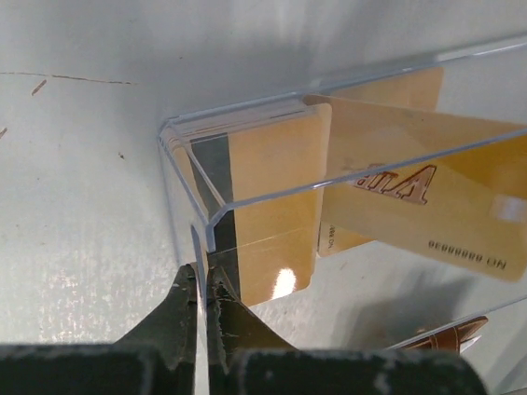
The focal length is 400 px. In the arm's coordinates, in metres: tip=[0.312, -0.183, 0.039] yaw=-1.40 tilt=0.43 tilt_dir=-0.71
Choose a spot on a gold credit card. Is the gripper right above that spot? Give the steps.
Gold credit card: at (461, 207)
Going straight down, the gripper lands at: (182, 230)
Offset right in the image: about 0.088 m
Offset up in the image: about 0.024 m
Image right, in the arm's axes = (cos(yaw), sin(yaw)) = (cos(-1.40), sin(-1.40)) = (0.170, -0.985)
Image up, in the arm's axes = (-sin(yaw), cos(yaw)) = (0.985, 0.170)
Move = offset right * image right + offset up * image up = 0.088 * (0.170, -0.985) + 0.024 * (0.985, 0.170) = (0.039, -0.083) m
New position = tip + move = (0.312, -0.183) + (0.039, -0.083) = (0.351, -0.266) m
Distance to move = sqrt(0.039^2 + (-0.083)^2) = 0.092 m
Lined up (within 0.02 m)? 0.092 >= 0.02, so no
